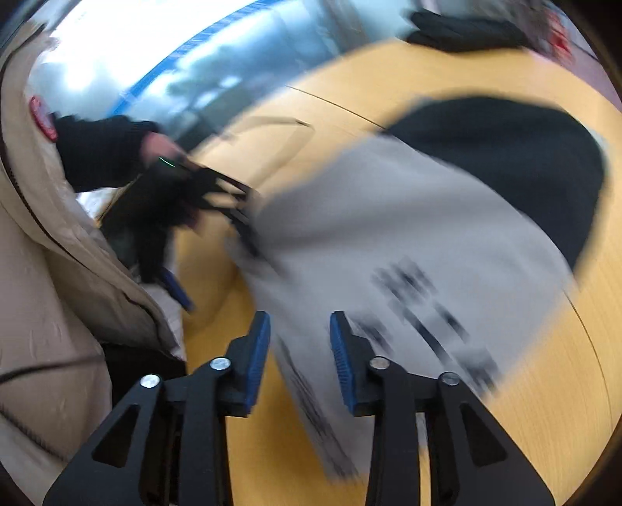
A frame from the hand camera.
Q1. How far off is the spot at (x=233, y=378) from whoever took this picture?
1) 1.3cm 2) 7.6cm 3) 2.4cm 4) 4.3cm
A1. 2)

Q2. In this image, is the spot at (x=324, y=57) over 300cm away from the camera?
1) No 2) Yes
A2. 1)

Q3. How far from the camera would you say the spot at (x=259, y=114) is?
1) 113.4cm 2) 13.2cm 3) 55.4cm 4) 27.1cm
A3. 3)

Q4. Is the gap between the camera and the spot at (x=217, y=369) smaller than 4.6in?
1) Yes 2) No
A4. 1)

